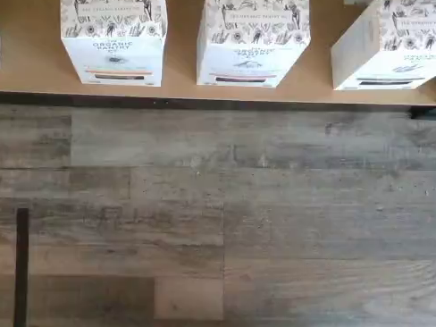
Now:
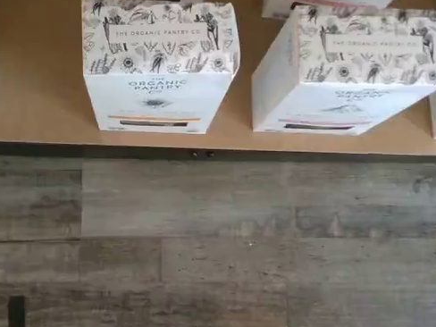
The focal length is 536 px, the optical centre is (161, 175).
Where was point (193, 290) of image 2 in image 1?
[154, 206]
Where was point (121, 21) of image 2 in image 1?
[86, 1]
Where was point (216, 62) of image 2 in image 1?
[150, 29]
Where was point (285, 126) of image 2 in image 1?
[216, 79]
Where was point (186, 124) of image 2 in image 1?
[143, 78]
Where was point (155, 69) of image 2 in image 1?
[109, 34]
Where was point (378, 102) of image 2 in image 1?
[269, 58]
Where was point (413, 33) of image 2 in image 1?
[285, 8]
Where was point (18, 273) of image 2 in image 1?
[23, 192]
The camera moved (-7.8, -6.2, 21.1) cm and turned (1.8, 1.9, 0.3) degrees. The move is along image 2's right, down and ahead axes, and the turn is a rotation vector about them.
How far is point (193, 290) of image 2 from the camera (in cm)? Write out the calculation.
Match in image 1: (154, 206)
Lens distortion: small
Corrected for the turn = (154, 206) rotated by (-1.8, -1.9, -0.3) degrees = (136, 223)
Shift in y = 223 - 290 = -67 px
Pixels from centre = 223 - 175 = 48 px
Depth = (focal length * move down - pixels from centre * move ahead) / shift = (536 * (-6.2) - 48 * 21.1) / (-67) = (-3323.2 - 1012.8) / (-67) = -4336 / (-67) = 64.7 cm
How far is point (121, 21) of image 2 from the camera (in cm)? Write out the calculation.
Match in image 1: (86, 1)
Lens distortion: small
Corrected for the turn = (86, 1) rotated by (-1.8, -1.9, -0.3) degrees = (68, 19)
Shift in x = 68 - 121 = -53 px
Pixels from centre = 68 - 161 = -93 px
Depth = (focal length * move right - pixels from centre * move ahead) / shift = (536 * (-7.8) - (-93) * 21.1) / (-53) = (-4180.8 - (-1962.3)) / (-53) = -2218.5 / (-53) = 41.9 cm
